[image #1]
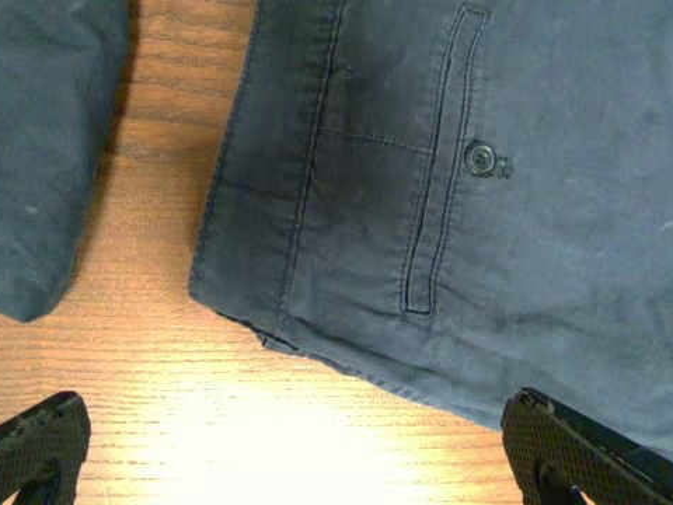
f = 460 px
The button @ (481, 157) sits 8.3 inches from the camera.
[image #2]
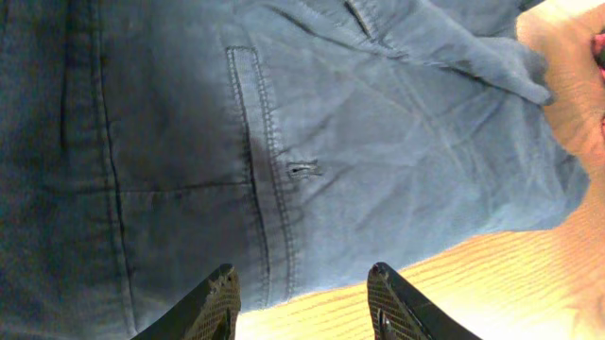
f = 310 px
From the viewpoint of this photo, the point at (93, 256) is 4.1 inches away.
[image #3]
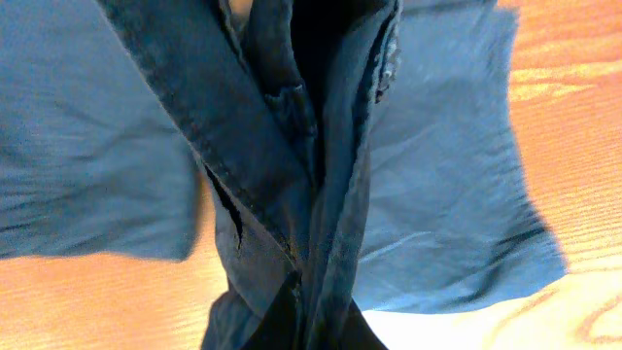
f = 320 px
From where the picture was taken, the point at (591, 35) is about 11.8 inches away.
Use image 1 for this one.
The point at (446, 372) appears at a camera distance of 7.8 inches.
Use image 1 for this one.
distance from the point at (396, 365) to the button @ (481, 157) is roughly 3.9 inches
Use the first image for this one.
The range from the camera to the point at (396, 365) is 7.6 inches.
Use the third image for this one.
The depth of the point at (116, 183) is 10.6 inches.
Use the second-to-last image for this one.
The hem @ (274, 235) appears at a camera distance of 5.3 inches.
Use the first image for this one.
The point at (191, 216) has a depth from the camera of 8.0 inches.
